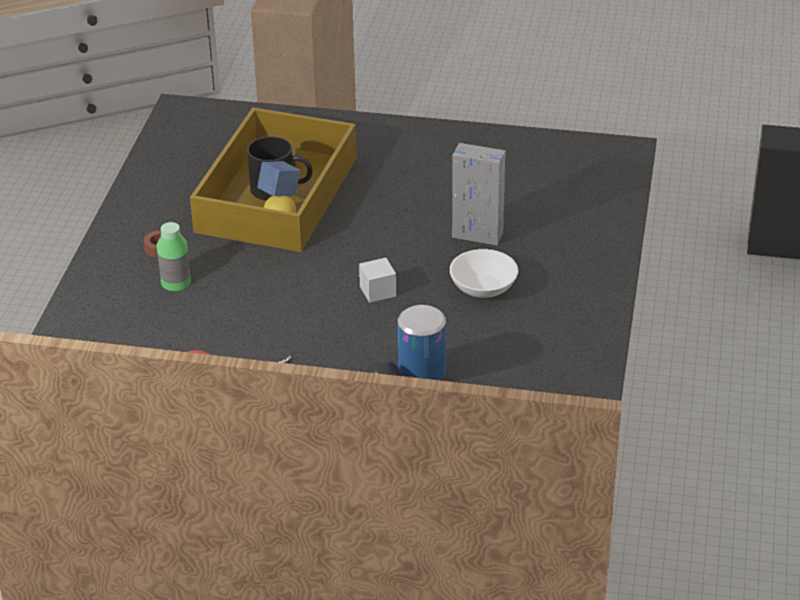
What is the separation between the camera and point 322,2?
4391mm

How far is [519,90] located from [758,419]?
4.819 ft

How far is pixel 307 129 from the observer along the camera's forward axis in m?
3.367

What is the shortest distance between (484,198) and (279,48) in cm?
138.1

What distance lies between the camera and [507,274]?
10.087 ft

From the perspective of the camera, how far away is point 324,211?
3247 millimetres

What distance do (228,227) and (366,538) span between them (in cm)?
67.8

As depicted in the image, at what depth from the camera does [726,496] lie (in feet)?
12.798

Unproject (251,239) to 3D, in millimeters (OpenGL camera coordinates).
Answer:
(-257, 105, -3175)

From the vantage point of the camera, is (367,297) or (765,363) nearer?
(367,297)

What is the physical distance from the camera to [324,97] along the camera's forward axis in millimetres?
4531

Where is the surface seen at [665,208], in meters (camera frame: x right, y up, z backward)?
(0.685, 0.236, -4.730)

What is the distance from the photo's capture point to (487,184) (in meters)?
3.092

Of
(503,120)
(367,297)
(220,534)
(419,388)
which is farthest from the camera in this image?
(503,120)

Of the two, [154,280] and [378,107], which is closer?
[154,280]

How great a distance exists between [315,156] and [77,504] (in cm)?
86.5

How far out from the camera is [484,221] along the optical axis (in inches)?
123.67
